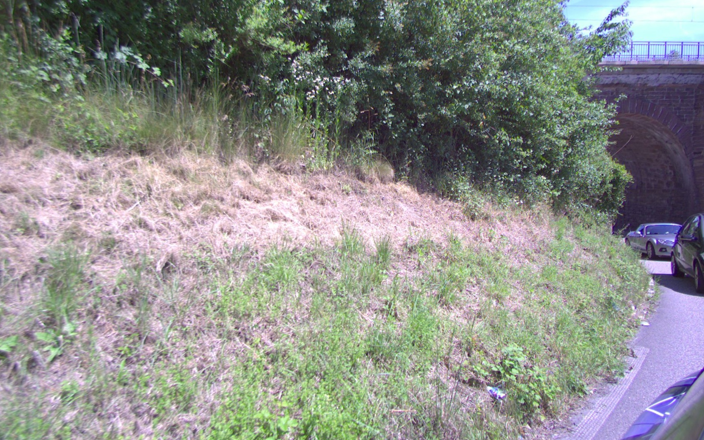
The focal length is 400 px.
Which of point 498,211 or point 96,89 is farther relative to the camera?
point 498,211

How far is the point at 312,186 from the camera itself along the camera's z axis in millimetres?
4443

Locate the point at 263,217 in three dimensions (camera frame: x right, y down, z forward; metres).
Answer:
(-0.77, -0.02, 3.41)

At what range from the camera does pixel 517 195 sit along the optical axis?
8130 mm

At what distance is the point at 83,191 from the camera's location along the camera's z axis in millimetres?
2726

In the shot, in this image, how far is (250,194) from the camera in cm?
363

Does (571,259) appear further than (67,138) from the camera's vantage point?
Yes

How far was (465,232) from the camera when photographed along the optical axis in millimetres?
5454

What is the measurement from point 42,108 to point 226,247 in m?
1.79

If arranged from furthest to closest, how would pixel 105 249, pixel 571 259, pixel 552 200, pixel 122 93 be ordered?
pixel 552 200 → pixel 571 259 → pixel 122 93 → pixel 105 249

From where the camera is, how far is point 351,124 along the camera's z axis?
625 cm

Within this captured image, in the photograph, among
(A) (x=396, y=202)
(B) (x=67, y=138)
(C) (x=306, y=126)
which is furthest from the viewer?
(A) (x=396, y=202)

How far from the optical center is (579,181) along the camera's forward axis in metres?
10.4

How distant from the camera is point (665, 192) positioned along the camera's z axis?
84.6 ft

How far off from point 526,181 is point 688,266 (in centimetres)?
482

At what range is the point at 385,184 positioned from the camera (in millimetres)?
5503

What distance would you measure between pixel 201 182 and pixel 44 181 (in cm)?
111

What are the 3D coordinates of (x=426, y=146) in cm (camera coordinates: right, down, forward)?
(133, -126, 708)

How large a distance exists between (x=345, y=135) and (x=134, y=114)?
10.0ft

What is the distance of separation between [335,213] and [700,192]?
2759 centimetres

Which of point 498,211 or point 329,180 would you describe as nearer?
point 329,180

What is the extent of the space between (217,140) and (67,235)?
192 cm

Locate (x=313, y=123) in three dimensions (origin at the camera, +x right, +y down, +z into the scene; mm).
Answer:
(-477, -1155, 4906)
